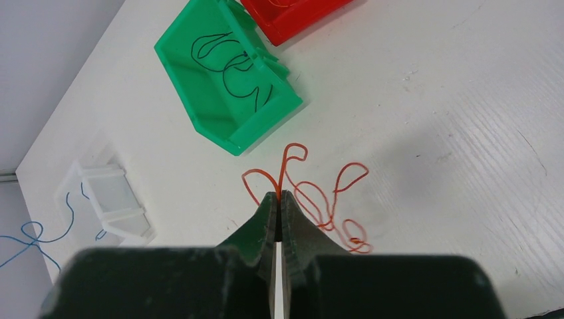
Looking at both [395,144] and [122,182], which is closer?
[395,144]

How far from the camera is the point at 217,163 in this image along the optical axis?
451 millimetres

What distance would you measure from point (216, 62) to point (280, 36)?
126 millimetres

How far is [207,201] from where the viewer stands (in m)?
0.463

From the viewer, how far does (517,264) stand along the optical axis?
278 mm

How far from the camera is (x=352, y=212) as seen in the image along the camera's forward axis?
353mm

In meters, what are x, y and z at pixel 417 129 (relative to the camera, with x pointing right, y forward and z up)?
(0.148, 0.314, 0.036)

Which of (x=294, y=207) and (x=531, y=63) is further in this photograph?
(x=531, y=63)

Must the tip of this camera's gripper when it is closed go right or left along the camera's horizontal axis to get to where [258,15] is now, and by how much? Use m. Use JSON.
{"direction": "left", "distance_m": 0.026}

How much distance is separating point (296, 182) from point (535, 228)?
0.826 feet

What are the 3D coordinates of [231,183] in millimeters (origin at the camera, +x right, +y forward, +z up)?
(-78, 439, -33)

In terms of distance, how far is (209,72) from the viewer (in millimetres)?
440

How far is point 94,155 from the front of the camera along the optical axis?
0.610 meters

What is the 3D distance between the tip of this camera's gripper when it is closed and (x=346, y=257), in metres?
0.117

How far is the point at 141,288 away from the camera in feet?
0.099

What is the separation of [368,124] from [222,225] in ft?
0.880

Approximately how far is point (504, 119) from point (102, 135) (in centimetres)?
66.9

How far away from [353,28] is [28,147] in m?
0.874

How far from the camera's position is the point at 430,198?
0.311 m

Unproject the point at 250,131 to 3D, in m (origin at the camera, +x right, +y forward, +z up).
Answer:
(-0.041, 0.371, 0.039)

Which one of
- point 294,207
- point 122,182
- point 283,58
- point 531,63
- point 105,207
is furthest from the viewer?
point 122,182

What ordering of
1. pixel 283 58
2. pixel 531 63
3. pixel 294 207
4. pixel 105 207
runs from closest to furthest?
pixel 294 207 < pixel 531 63 < pixel 283 58 < pixel 105 207

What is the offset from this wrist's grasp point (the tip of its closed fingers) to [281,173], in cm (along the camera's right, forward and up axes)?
(0.0, 24.3, 0.3)

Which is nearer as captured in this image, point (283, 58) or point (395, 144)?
point (395, 144)

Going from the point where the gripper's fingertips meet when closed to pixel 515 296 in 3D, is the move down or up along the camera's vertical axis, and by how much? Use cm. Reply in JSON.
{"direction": "down", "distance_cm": 11.4}

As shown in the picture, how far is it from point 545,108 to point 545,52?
0.169 feet

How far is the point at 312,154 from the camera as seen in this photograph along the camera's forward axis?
1.226ft
